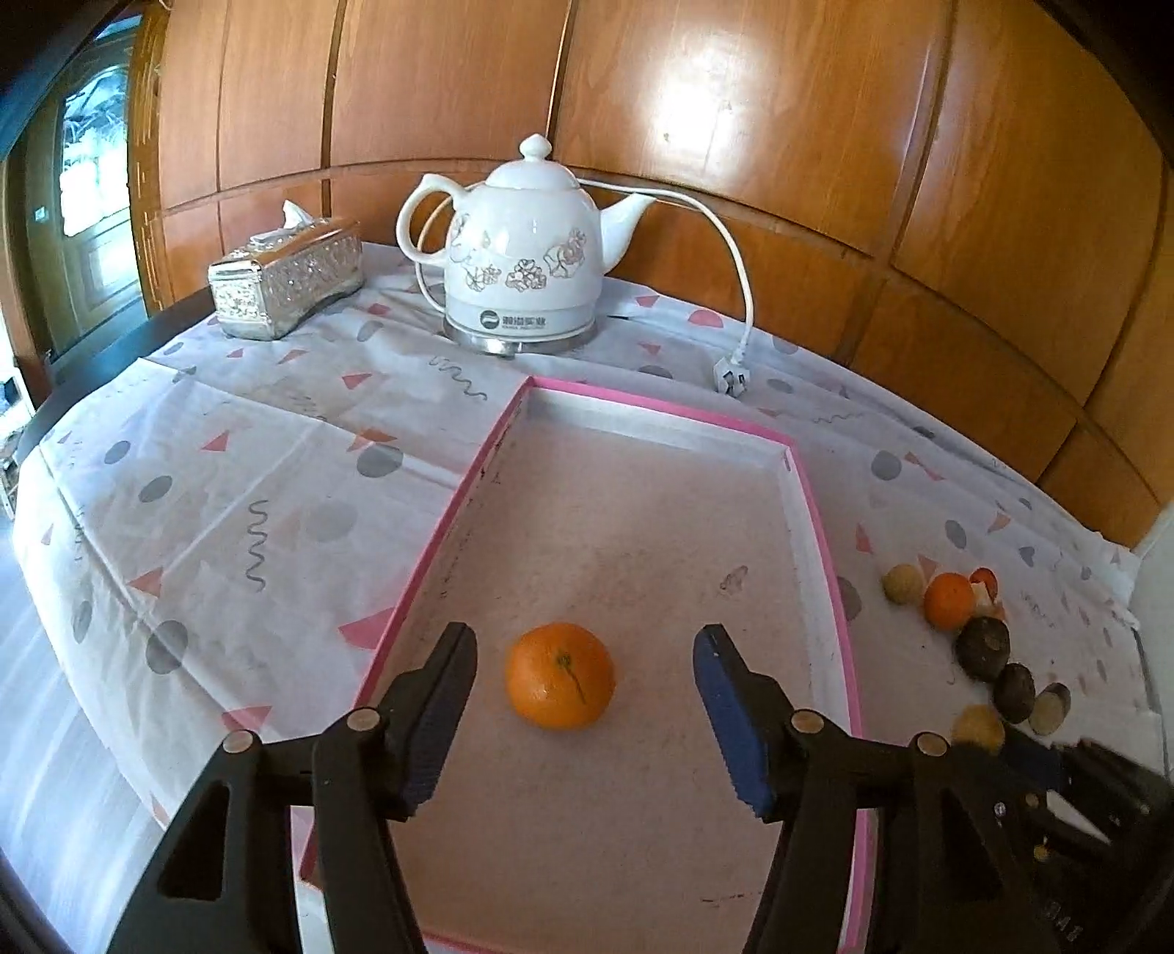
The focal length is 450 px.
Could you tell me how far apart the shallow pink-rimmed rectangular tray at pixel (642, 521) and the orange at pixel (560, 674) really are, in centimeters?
12.1 centimeters.
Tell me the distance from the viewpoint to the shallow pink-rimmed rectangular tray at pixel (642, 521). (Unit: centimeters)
24.9 centimeters.
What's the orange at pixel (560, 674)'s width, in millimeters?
39 millimeters.
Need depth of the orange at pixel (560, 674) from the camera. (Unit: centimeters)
14.6 centimeters.
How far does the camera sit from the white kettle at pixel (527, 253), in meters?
0.317 meters.
